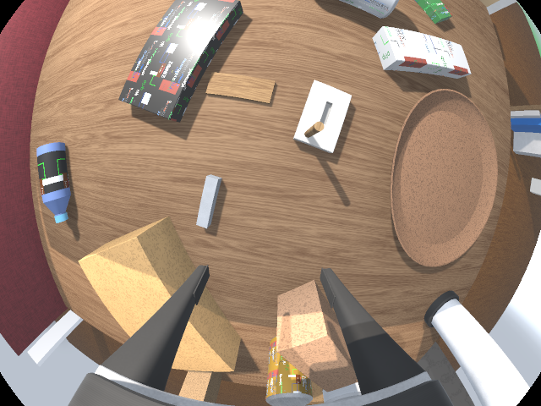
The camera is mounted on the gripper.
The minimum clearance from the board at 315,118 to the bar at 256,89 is 3.8 centimetres.
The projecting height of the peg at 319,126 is 6.1 centimetres.
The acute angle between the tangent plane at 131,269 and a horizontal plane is 0 degrees.
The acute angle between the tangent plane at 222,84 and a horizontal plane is 0 degrees.
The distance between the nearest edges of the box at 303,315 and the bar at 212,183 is 13.8 centimetres.
